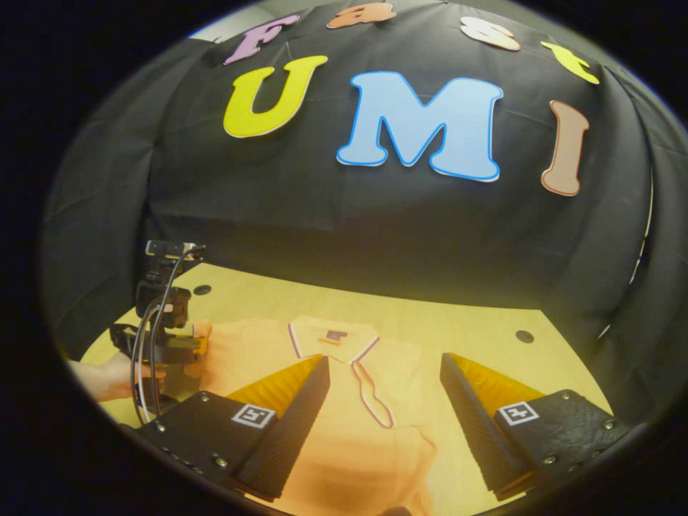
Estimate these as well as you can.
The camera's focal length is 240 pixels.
Need depth of the spot at [407, 333] from the camera. (Unit: millimetres) Roughly is fine. 438
Estimate depth: the spot at [314, 293]. (Unit: millimetres) Roughly is fine. 566
Estimate the distance from the camera to the spot at [266, 206]. (Unit: millimetres) Roughly is fine. 542
How far does the spot at [377, 114] lie from the point of view of this shot, in millimetres? Roughly is fine. 405
camera to the spot at [524, 157] distance pls
(Unit: millimetres) Roughly is fine. 344
In this picture, how far from the camera is the spot at [264, 169], in millimetres? Roughly is fine. 510
